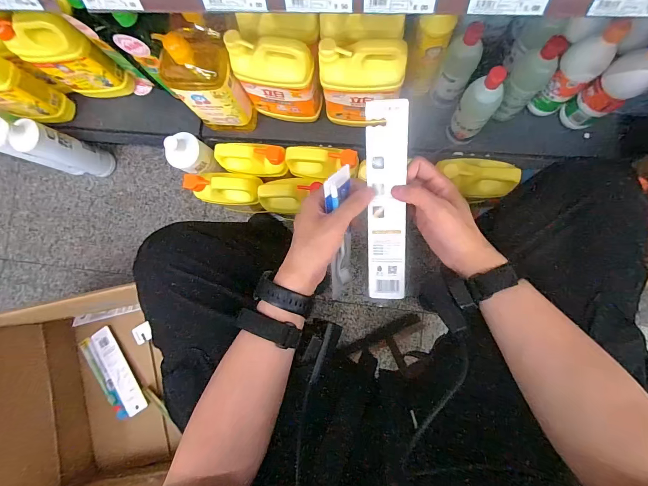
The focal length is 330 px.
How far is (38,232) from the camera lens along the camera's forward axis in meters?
0.908

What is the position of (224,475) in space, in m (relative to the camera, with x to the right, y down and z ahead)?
(-0.095, 0.222, 0.318)

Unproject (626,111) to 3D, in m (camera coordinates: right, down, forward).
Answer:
(0.583, -0.252, 0.639)

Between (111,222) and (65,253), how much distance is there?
146mm

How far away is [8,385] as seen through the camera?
2.358 ft

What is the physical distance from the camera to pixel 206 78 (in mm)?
575

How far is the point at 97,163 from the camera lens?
868 millimetres

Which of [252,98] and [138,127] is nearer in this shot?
[252,98]

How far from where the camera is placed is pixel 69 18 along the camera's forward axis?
1.812 ft

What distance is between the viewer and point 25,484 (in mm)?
716

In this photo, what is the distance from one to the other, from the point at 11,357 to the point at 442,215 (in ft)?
3.036

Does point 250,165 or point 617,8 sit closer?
point 617,8

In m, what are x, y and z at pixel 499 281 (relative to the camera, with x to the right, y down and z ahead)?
(0.179, 0.039, 0.340)

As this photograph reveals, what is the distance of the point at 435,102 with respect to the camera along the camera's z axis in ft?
2.274

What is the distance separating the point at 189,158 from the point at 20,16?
328 mm

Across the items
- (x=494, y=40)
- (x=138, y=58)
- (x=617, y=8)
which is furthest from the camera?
(x=494, y=40)

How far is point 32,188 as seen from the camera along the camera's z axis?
2.973 feet

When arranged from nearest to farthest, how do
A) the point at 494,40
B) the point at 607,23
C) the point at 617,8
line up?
1. the point at 617,8
2. the point at 607,23
3. the point at 494,40

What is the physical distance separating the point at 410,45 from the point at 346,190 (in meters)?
0.384

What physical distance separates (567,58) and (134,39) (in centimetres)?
74.4

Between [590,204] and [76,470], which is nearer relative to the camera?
[590,204]

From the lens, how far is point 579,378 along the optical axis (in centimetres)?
28.4

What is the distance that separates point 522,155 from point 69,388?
1.218m
